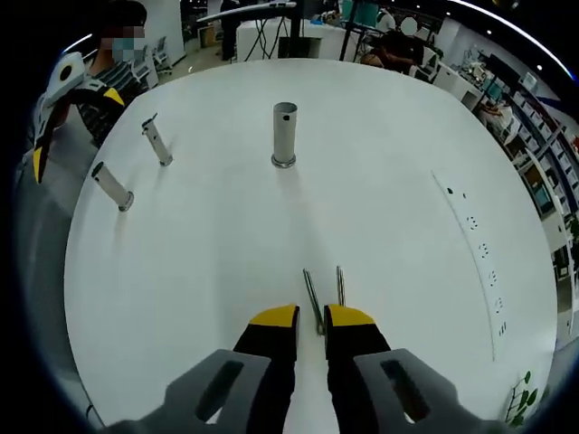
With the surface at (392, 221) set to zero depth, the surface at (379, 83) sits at 17.2 centimeters.
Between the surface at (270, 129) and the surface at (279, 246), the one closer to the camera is the surface at (279, 246).
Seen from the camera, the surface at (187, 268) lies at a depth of 13.2 centimeters.
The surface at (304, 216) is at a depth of 16.3 centimeters.
